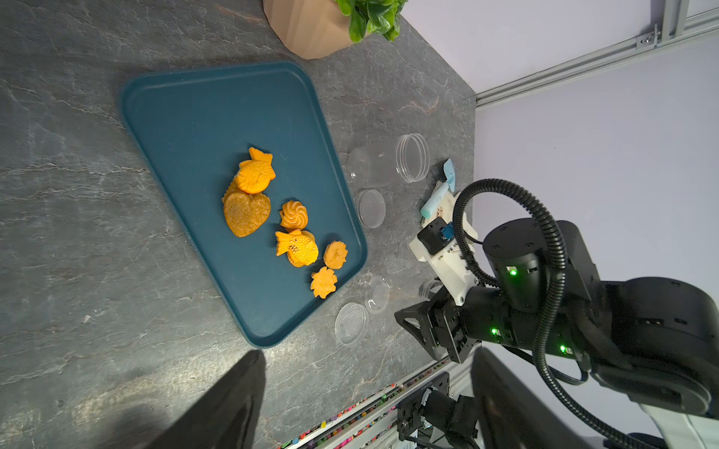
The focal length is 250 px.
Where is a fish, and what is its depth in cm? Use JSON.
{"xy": [296, 244], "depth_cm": 32.3}
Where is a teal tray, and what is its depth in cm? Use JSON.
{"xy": [196, 116], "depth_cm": 26.7}
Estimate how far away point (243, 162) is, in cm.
28.7
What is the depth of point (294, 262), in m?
0.337
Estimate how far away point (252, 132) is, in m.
0.307
